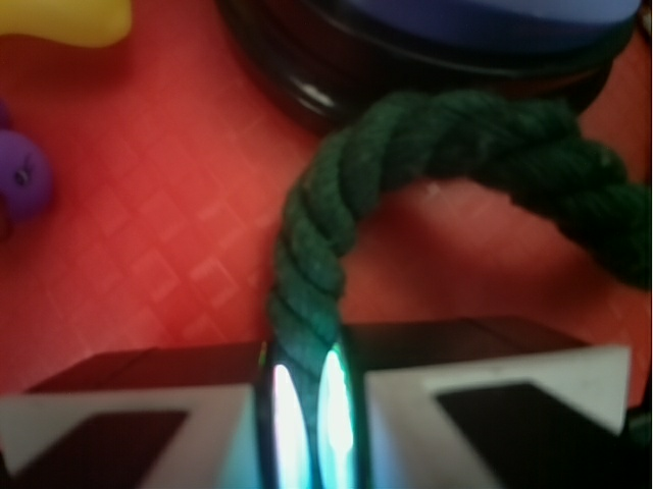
How far is the spot at pixel (92, 333) from me, looking through this camera? Around 0.063m
From the camera, how far is the spot at pixel (167, 332)? Around 0.064m
Need the closer of the spot at pixel (223, 61) and the spot at pixel (389, 122) to the camera. The spot at pixel (389, 122)
